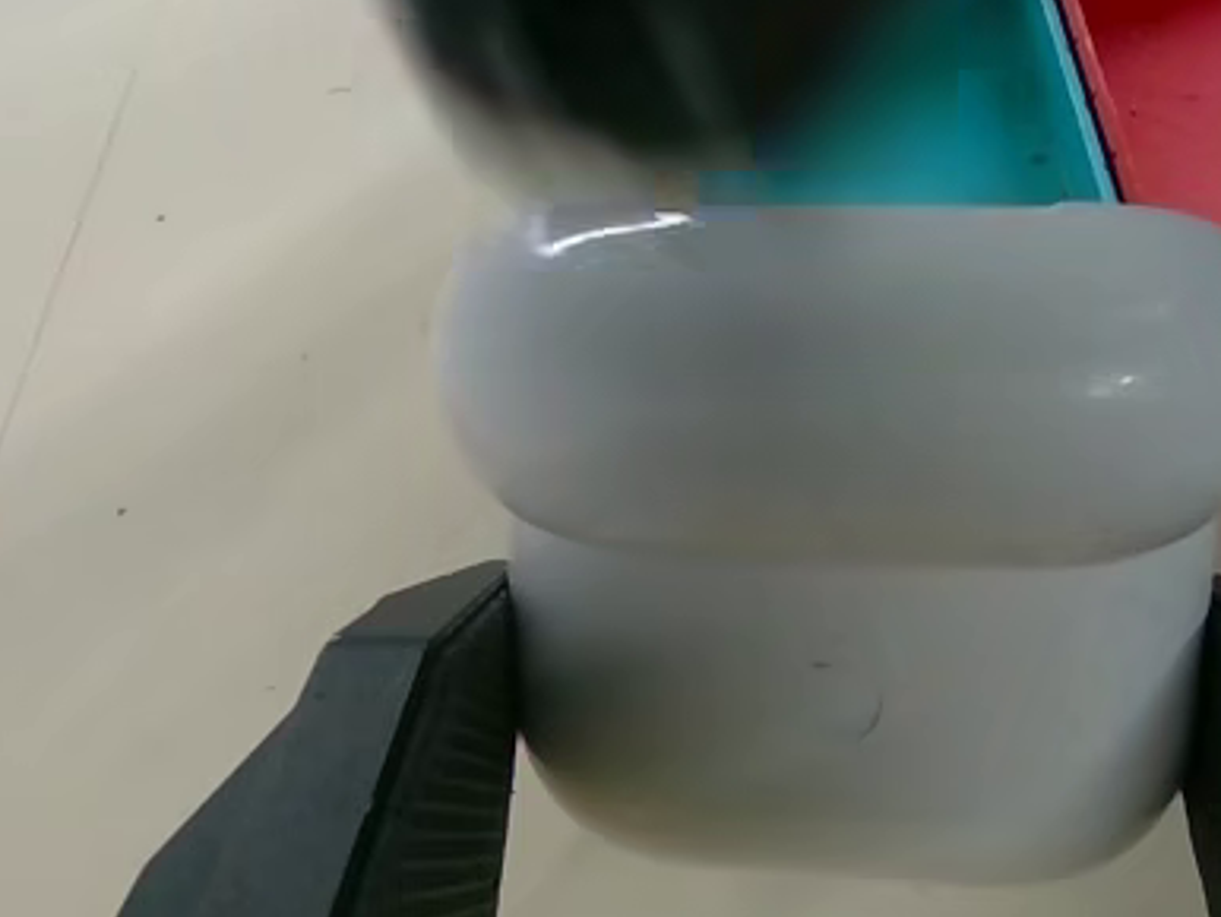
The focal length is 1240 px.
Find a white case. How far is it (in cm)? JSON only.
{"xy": [855, 545], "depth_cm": 8.0}
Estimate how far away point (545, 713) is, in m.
0.092
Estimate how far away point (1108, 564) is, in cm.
8.1
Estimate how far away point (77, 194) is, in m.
0.455
